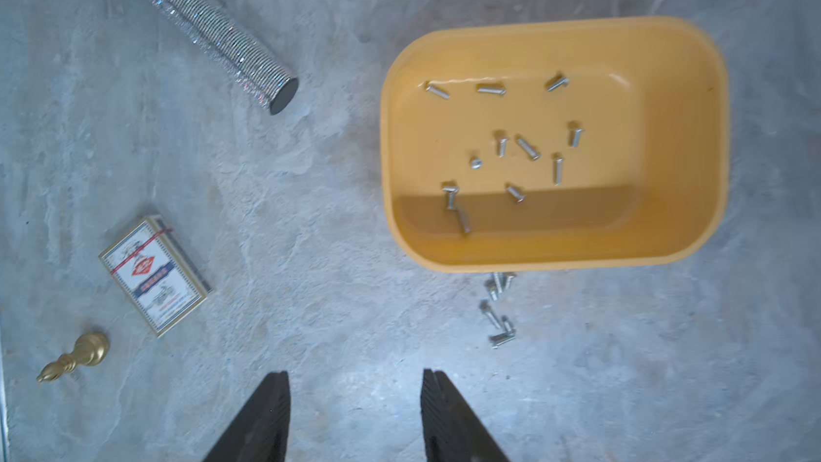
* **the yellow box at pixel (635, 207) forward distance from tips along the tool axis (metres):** 0.19
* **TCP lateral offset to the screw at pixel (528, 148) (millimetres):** 146 to the right
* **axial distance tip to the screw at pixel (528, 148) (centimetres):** 21
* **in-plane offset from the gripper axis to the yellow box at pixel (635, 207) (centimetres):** 24 to the right and 5 down
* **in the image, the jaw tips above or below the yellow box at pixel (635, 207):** below
